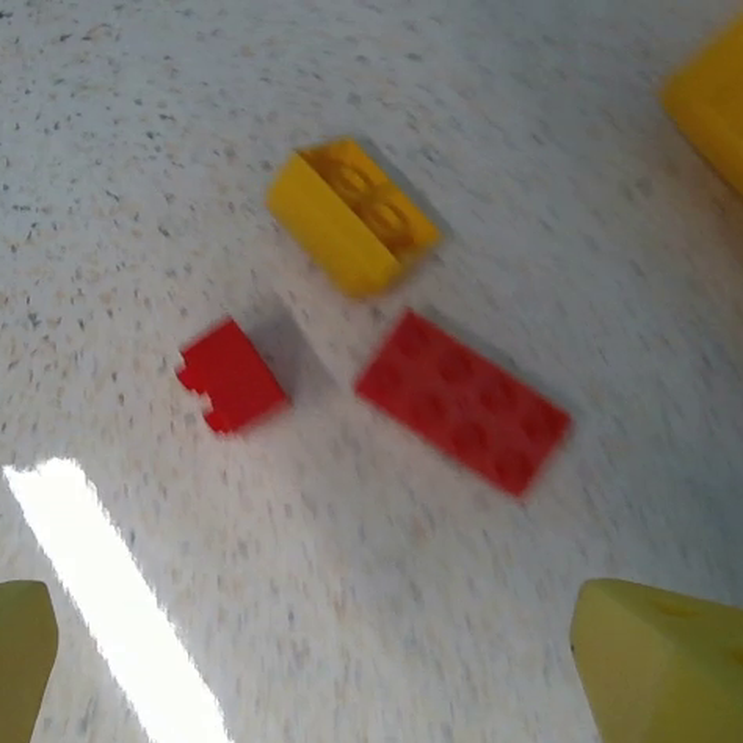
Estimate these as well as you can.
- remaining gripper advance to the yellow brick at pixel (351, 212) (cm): 11.6
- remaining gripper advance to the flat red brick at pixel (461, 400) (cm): 10.2
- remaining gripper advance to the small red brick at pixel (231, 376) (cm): 9.8
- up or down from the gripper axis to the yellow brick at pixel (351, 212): up
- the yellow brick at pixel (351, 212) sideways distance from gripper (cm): 1.2 to the right
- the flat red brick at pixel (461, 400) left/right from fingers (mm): 48 to the right
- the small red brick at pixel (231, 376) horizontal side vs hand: left
